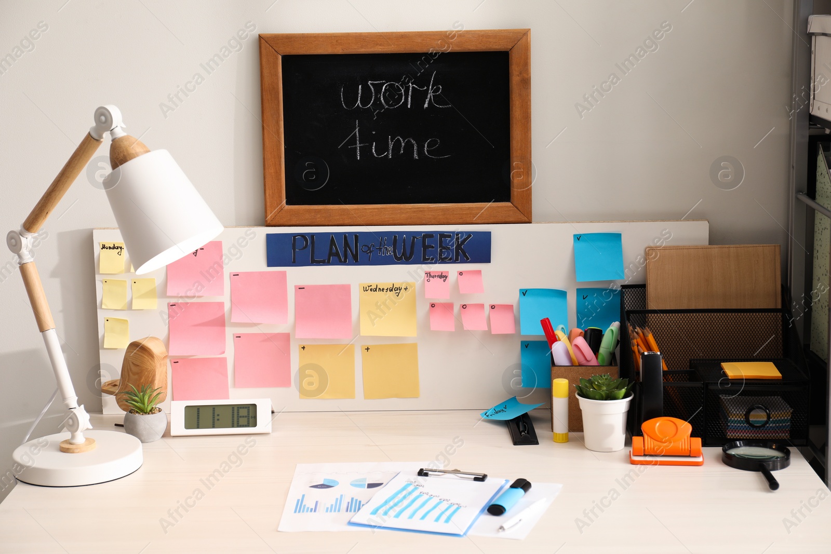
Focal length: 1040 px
Prompt: Is the breadth of the white desk lamp seen at 149,245 smaller than 10 centimetres?
Response: No.

Prompt: Is the breadth of the glue stick seen at 560,408 smaller than 5 centimetres?
Response: Yes.

Prompt: Roughly how long would you say the glue stick seen at 560,408 is? Measure in cm. Roughly is fine. Don't use digits.
Response: Ten centimetres.

Prompt: Based on this photo, what's the distance between the white desk lamp seen at 149,245 and the glue stick seen at 560,408? Measure in cm. Roughly is fine. Don't use digits.
Response: Sixty-six centimetres.

Prompt: How long is the clipboard clip seen at 453,473 in actual size? Measure in cm. Roughly is fine. Don't use digits.
Response: Ten centimetres.

Prompt: What is the true 3D distance from the magnifying glass seen at 757,458 to the document with bar chart seen at 429,504? Measure in cm. Roughly is fine. Don't use digits.
Response: Forty-seven centimetres.

